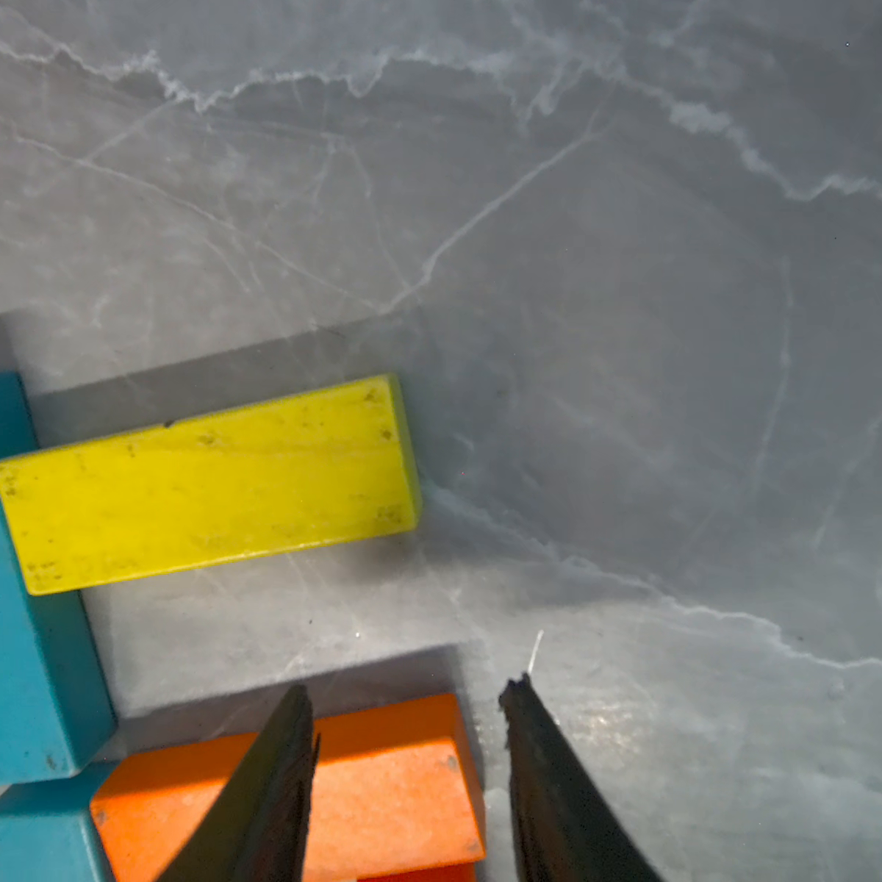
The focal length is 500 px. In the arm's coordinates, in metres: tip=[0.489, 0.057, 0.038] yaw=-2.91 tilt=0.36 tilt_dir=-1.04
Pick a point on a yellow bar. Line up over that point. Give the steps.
Yellow bar: at (209, 481)
Going straight down, the gripper lands at: (425, 645)
Gap right in the picture ≈ -0.043 m
Gap up in the picture ≈ 0.040 m
Picture right, in the arm's axes = (cos(yaw), sin(yaw)) = (cos(-2.91), sin(-2.91)) = (-0.973, -0.230)
Picture up, in the arm's axes = (-sin(yaw), cos(yaw)) = (0.230, -0.973)
Move = gap right * picture right + gap up * picture up = -0.043 * (-0.973, -0.230) + 0.040 * (0.230, -0.973) = (0.051, -0.029) m
New position = tip + move = (0.489, 0.057) + (0.051, -0.029) = (0.540, 0.028) m
Length of the move = sqrt(0.051^2 + (-0.029)^2) = 0.059 m
Already lined up (within 0.02 m)? 0.059 >= 0.02, so no
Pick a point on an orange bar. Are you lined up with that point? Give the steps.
Orange bar: at (384, 780)
Going straight down, the gripper lands at: (425, 645)
Gap right in the picture ≈ -0.007 m
Gap up in the picture ≈ -0.023 m
Picture right, in the arm's axes = (cos(yaw), sin(yaw)) = (cos(-2.91), sin(-2.91)) = (-0.973, -0.230)
Picture up, in the arm's axes = (-sin(yaw), cos(yaw)) = (0.230, -0.973)
Move = gap right * picture right + gap up * picture up = -0.007 * (-0.973, -0.230) + (-0.023) * (0.230, -0.973) = (0.002, 0.024) m
New position = tip + move = (0.489, 0.057) + (0.002, 0.024) = (0.491, 0.081) m
Length of the move = sqrt(0.002^2 + 0.024^2) = 0.024 m
Lined up (within 0.02 m)? 0.024 >= 0.02, so no
